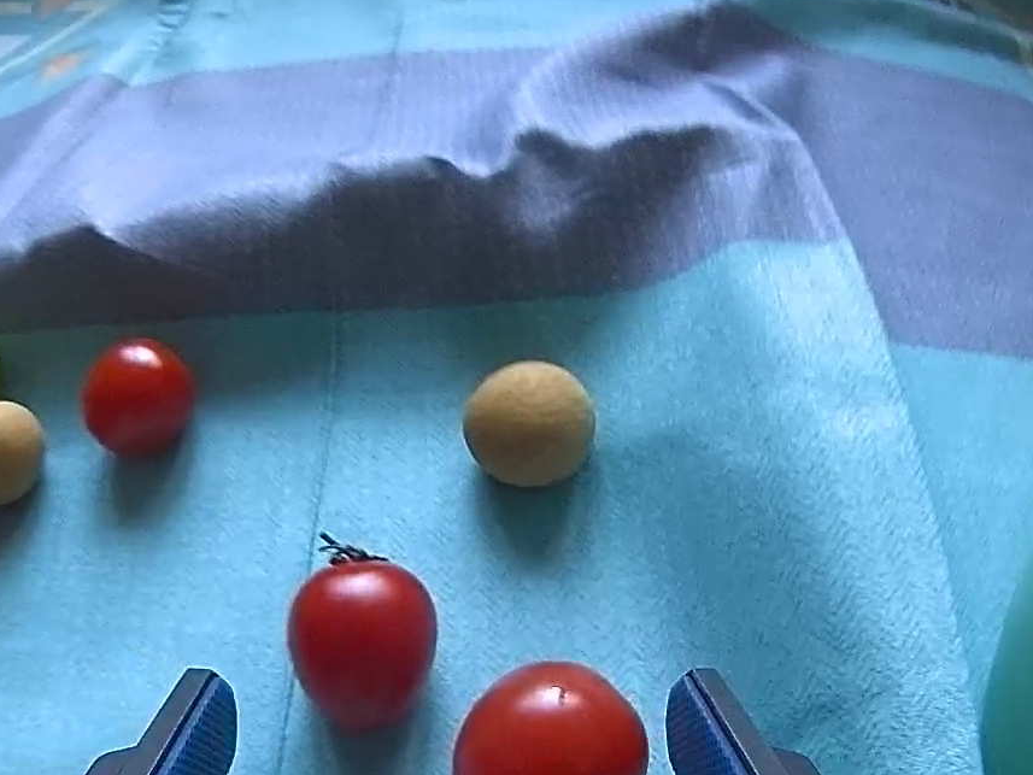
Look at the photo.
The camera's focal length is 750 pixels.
If this photo were flipped upside down, would the tomato at (552,753) appear below the tan ball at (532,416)? no
Which is nearer to bumping into the bottom border of the picture: the tan ball or the tomato at (552,753)? the tomato
